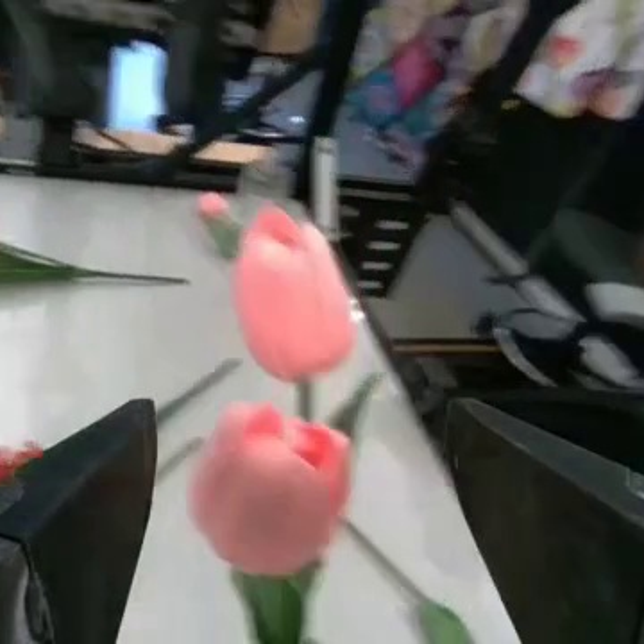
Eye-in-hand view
To bring the jaws onto the pink tulip located at (x=292, y=301) vertically in the wrist view, the gripper should travel 1 cm up.
Along the gripper's pointing direction, the pink tulip located at (x=292, y=301) lies ahead of the fingertips by 5 cm.
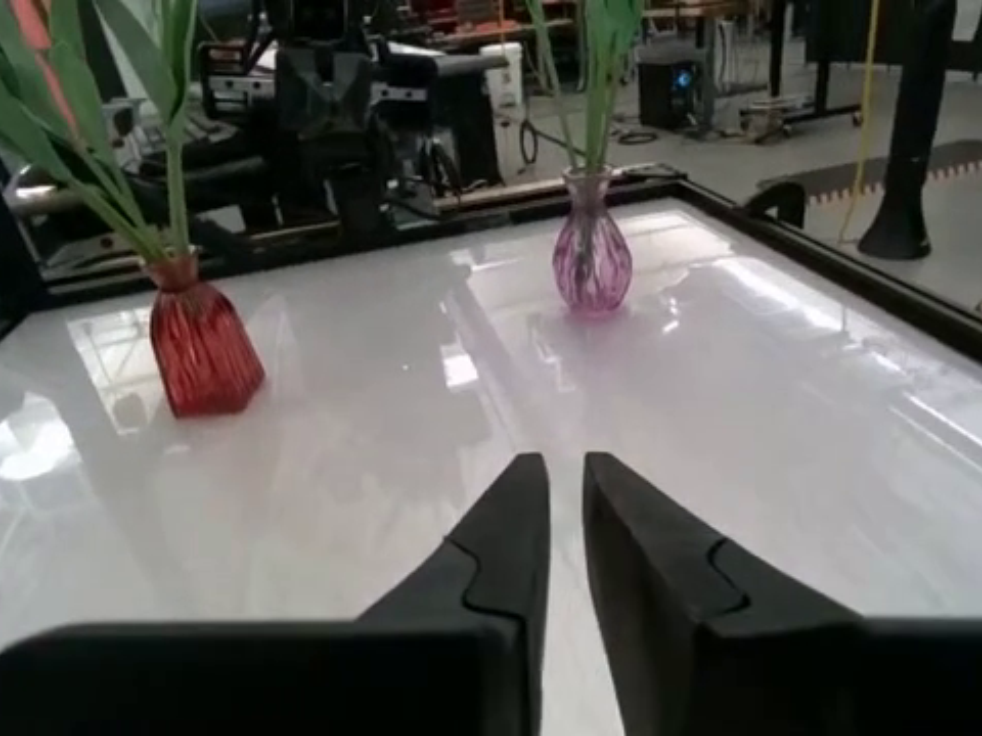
Along the gripper's pointing direction, the purple vase located at (x=590, y=256) lies ahead of the fingertips by 40 cm.
